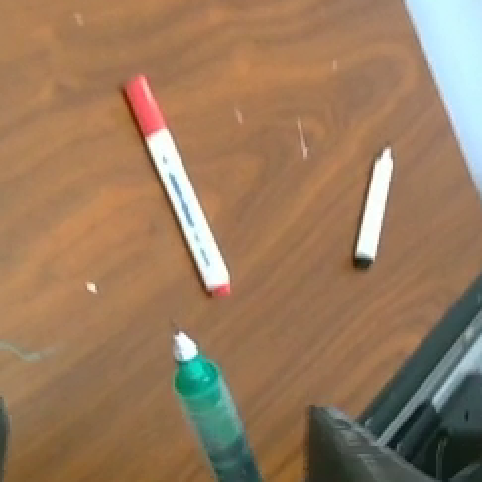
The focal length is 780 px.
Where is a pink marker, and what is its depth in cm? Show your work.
Location: (163, 149)
Opposite edges: (133, 80), (223, 294)
Apparent size = sqrt((223 - 133)^2 + (294 - 80)^2) = 232 px
Real size ≈ 12.3 cm
Distance = focal length * real size / apparent size = 780 * 12.3 / 232 = 41.4 cm
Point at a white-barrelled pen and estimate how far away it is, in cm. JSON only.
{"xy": [383, 169], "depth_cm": 57.0}
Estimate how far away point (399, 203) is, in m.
0.588
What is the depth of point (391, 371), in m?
0.538
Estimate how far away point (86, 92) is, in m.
0.388
